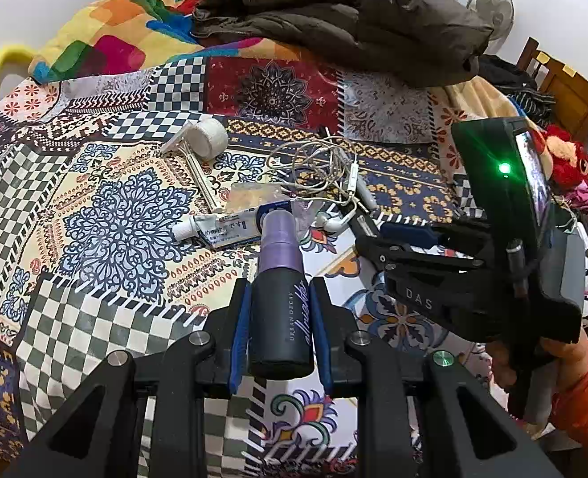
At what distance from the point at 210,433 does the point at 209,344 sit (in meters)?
0.109

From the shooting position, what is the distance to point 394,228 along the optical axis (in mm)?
219

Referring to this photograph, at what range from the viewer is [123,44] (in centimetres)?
35.9

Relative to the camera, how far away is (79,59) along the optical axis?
1.098 feet

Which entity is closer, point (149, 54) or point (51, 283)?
point (51, 283)

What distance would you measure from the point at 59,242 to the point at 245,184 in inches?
7.17

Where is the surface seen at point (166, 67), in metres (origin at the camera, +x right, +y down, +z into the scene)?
(-0.202, -0.270, 0.338)

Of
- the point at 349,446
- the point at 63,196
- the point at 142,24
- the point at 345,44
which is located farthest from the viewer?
the point at 142,24

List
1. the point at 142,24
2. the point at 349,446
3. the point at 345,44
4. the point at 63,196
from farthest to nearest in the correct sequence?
the point at 142,24, the point at 345,44, the point at 63,196, the point at 349,446

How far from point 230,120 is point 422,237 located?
0.241 meters

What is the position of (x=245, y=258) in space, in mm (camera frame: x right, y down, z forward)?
(-37, 15, 205)

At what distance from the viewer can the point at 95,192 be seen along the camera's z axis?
0.687 ft

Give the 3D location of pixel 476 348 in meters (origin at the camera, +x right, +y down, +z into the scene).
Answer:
(0.165, 0.102, 0.192)

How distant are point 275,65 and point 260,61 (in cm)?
2.3

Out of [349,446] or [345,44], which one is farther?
[345,44]

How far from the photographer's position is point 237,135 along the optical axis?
0.281 m

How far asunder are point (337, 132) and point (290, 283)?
324 millimetres

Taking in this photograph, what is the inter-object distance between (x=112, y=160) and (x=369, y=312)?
0.952ft

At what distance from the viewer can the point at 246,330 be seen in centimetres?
9.6

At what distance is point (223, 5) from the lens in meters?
0.392

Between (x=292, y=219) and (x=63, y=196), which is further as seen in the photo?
(x=63, y=196)

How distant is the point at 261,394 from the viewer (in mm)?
154

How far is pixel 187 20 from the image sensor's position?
1.414 feet
